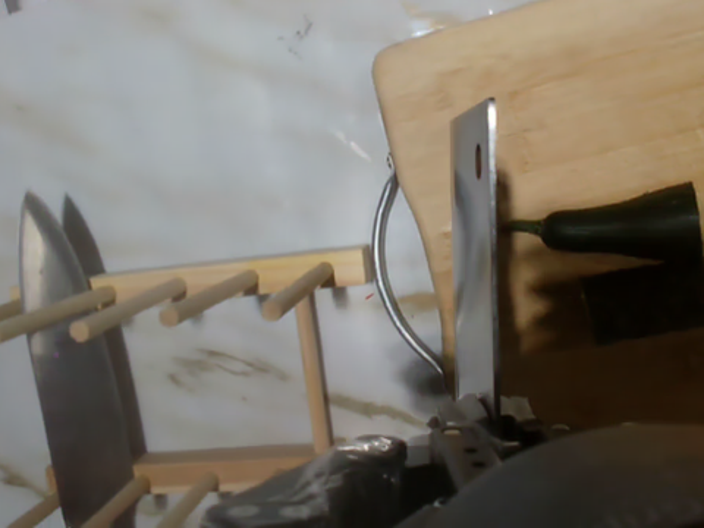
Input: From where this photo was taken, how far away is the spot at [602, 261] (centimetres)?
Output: Approximately 32.7 centimetres.
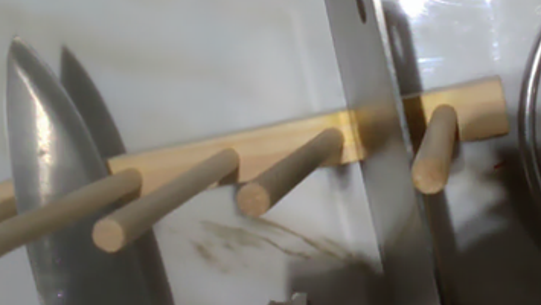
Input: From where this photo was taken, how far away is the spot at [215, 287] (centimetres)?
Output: Approximately 29.9 centimetres.
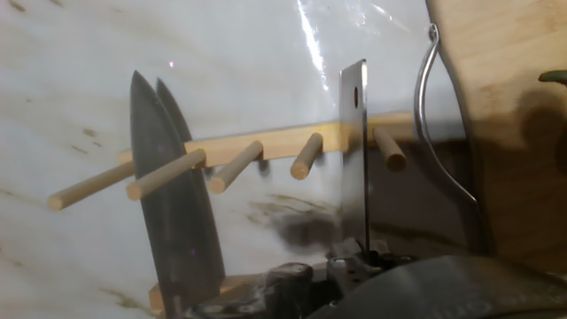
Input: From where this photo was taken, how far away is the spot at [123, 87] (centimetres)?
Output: Approximately 30.3 centimetres.
